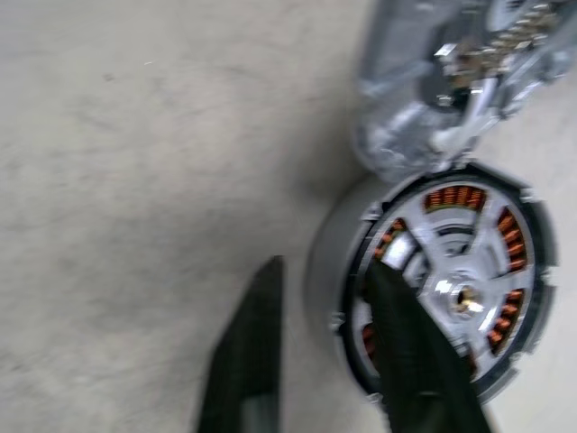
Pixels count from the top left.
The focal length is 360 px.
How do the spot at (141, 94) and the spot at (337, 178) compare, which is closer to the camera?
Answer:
the spot at (141, 94)
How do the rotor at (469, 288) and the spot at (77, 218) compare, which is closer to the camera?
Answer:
the spot at (77, 218)
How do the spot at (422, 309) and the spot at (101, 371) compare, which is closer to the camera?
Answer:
the spot at (422, 309)
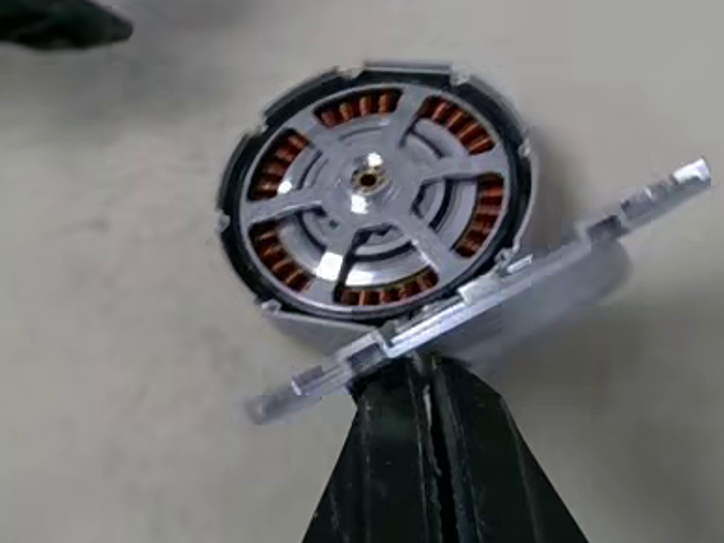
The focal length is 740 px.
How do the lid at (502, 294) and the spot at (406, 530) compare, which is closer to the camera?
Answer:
the spot at (406, 530)
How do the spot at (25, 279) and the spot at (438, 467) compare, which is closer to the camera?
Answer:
the spot at (438, 467)
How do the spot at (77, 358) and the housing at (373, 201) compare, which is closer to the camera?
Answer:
the housing at (373, 201)
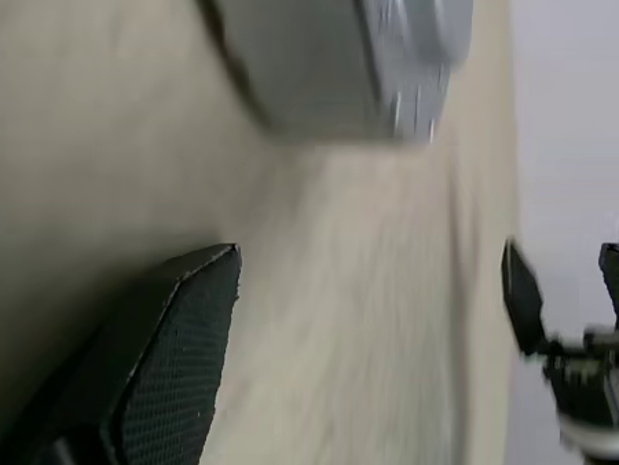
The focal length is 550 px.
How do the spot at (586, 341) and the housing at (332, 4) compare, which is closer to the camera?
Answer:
the housing at (332, 4)
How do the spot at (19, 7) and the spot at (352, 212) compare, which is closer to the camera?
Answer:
the spot at (19, 7)
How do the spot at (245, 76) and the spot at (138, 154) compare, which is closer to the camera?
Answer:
the spot at (138, 154)
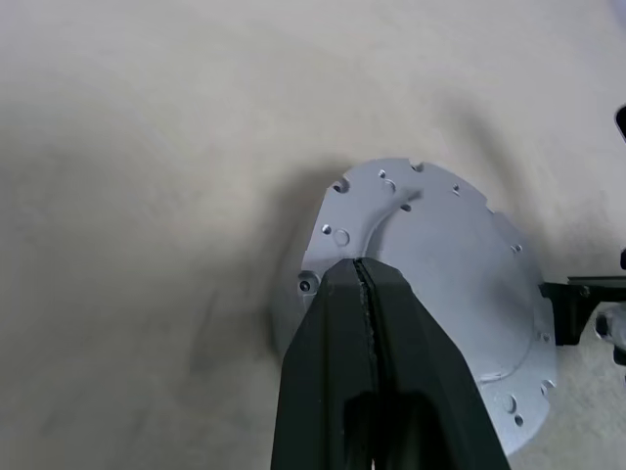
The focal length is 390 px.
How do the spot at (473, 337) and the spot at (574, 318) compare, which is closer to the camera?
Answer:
the spot at (473, 337)
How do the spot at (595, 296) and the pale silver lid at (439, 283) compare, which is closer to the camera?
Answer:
the pale silver lid at (439, 283)
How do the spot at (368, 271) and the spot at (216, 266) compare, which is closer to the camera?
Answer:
the spot at (368, 271)
